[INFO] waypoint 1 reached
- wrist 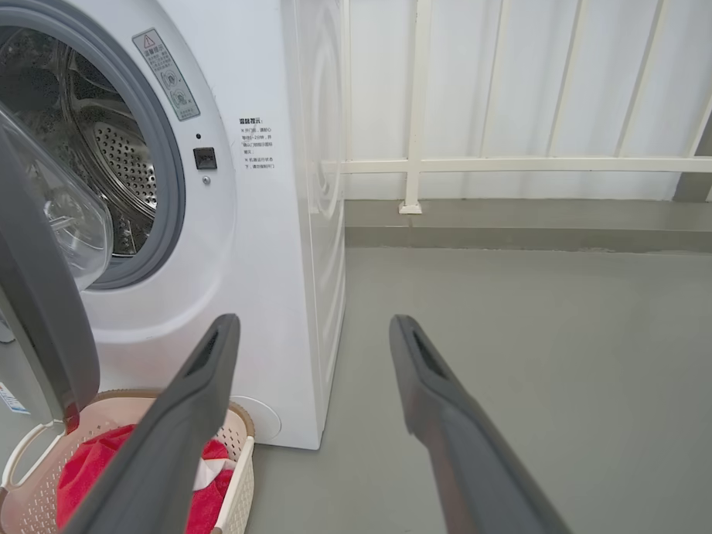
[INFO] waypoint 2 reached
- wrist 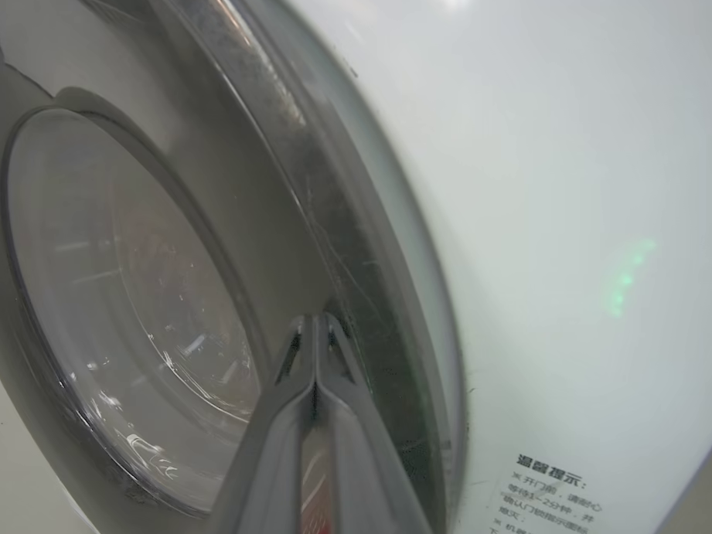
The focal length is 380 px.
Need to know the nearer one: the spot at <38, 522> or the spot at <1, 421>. the spot at <38, 522>
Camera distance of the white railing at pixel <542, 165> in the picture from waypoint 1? approximately 119.1cm
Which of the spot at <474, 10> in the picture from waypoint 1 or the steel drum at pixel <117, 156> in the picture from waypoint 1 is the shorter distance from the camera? the steel drum at pixel <117, 156> in the picture from waypoint 1
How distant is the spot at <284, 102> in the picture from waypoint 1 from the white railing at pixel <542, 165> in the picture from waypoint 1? approximately 106.5cm
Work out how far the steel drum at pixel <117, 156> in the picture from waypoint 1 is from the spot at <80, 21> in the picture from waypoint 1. approximately 44.2cm
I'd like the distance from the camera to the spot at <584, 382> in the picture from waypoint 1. approximately 71.9cm
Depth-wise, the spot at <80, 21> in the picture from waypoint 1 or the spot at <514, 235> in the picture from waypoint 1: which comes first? the spot at <80, 21> in the picture from waypoint 1
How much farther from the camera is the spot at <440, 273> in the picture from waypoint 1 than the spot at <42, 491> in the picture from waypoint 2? 47.6cm
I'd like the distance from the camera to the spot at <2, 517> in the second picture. approximately 53.5cm
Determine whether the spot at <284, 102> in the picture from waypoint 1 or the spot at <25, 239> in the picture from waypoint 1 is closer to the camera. the spot at <25, 239> in the picture from waypoint 1
